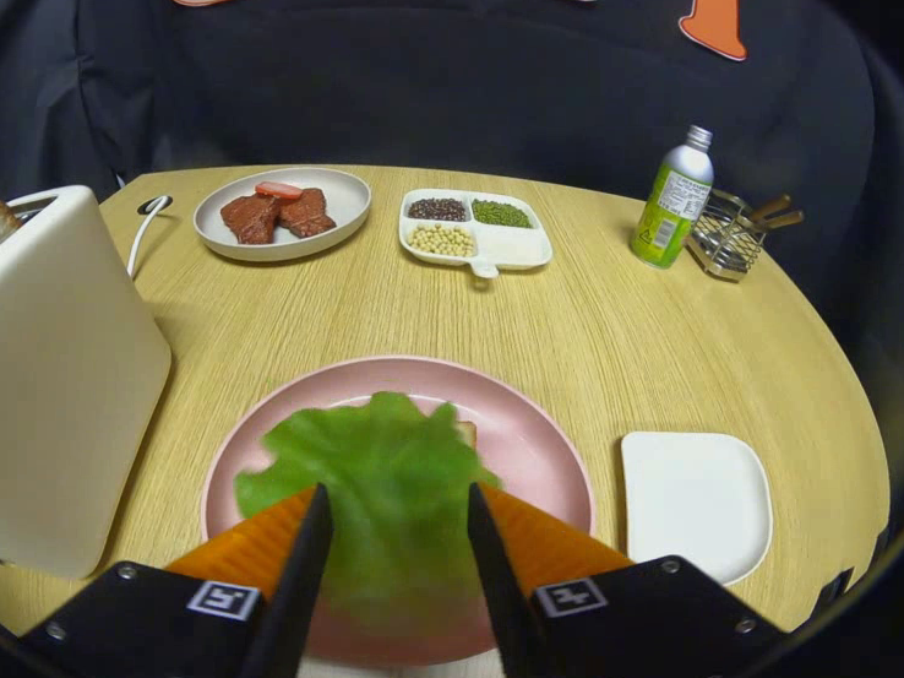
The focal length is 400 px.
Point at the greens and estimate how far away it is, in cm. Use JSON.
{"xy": [371, 484], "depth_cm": 16.5}
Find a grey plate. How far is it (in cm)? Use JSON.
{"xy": [341, 202], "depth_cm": 46.0}
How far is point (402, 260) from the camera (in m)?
0.391
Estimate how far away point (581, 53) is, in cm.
43.5
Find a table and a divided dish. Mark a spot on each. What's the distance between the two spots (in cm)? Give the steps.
Table: at (610, 325), depth ≈ 32.8 cm
Divided dish: at (518, 245), depth ≈ 39.5 cm
Gap across the image ≈ 11.6 cm
Depth gap = 39.5 - 32.8 = 6.7 cm
Straight-line distance = sqrt(gap across the image^2 + depth gap^2) = sqrt(11.6^2 + 6.7^2) = 13.4 cm
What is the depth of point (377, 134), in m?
0.623
